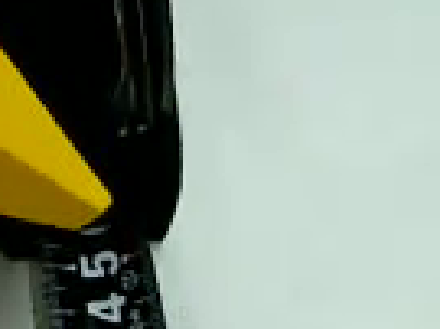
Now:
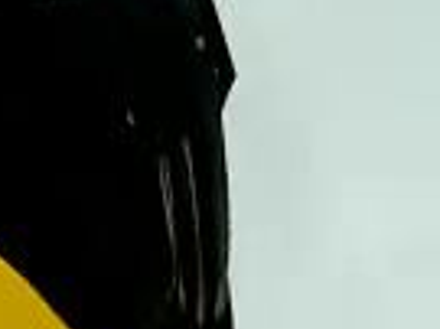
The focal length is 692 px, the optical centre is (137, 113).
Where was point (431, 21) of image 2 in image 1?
out of view
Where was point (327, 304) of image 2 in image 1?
[275, 148]
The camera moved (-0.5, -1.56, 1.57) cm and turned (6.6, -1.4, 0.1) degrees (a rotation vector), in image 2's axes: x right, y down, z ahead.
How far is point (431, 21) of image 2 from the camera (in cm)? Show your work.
In image 1: out of view, so can't triangulate
Depth ≈ 20.4 cm
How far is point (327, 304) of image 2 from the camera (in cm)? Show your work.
In image 1: (275, 148)
Lens distortion: too large to triangulate
Depth ≈ 14.7 cm
